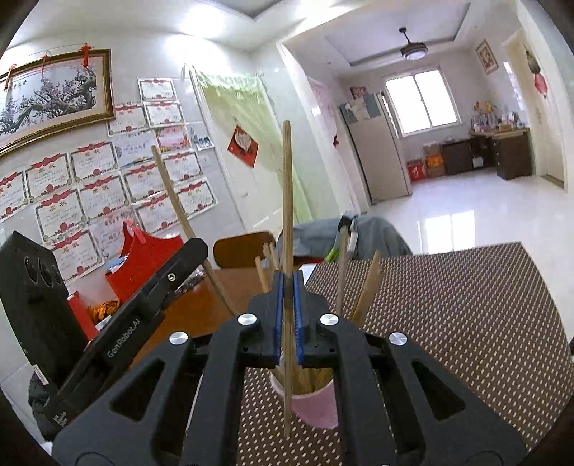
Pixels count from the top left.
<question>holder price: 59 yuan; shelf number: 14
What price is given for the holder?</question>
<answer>The holder's price is given as 59 yuan.</answer>
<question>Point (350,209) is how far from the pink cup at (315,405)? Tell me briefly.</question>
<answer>~2.5 metres</answer>
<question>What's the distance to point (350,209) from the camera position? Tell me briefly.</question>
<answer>Somewhere near 2.5 metres.</answer>
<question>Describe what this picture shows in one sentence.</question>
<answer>A black robotic gripper is positioned over a dark dotted tablecloth near a pink holder of wooden sticks or utensils, in a white-walled home with framed pictures and a bright window in the background.</answer>
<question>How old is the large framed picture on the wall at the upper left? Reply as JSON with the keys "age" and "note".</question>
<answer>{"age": null, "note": "The picture's age can't be told from the photo."}</answer>
